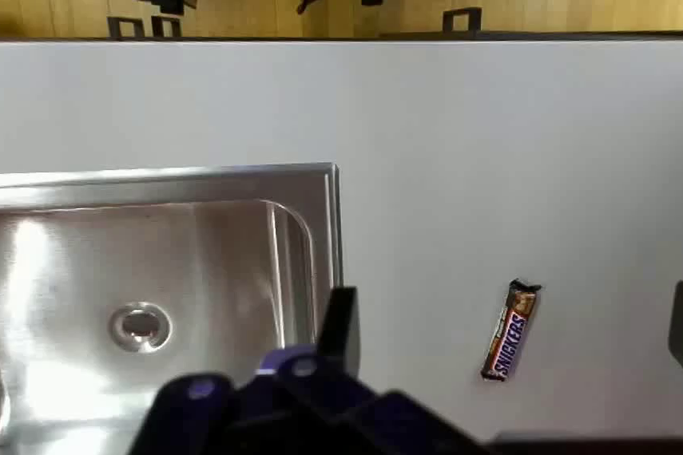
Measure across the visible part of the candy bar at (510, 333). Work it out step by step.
Actual size ≈ 12.0 cm
Endpoints: (495, 380), (527, 283)
Size in the image = √((527 - 495)² + (380 - 283)²) = 102 px
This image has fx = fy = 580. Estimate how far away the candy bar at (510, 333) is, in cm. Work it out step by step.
Depth = focal length × actual size / size in the image = 580 × 12.0 / 102 = 68.2 cm
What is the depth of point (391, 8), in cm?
132.9
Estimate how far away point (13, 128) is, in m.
0.515
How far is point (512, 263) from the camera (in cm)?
63.7
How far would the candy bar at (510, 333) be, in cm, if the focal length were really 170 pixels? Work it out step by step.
Depth = focal length × actual size / size in the image = 170 × 12.0 / 102 = 20.0 cm
